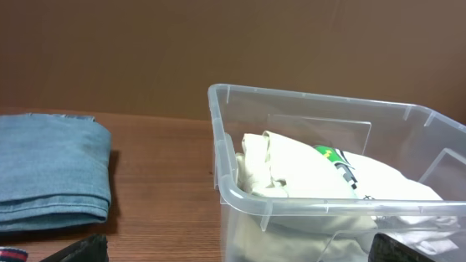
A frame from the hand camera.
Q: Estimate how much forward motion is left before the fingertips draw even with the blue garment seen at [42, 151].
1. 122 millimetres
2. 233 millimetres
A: 2. 233 millimetres
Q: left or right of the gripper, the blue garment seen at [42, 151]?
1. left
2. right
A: 1. left
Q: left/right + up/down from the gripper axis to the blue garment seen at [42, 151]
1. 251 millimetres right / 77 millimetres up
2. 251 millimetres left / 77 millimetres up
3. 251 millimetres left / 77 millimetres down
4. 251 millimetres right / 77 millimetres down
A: 3. 251 millimetres left / 77 millimetres down
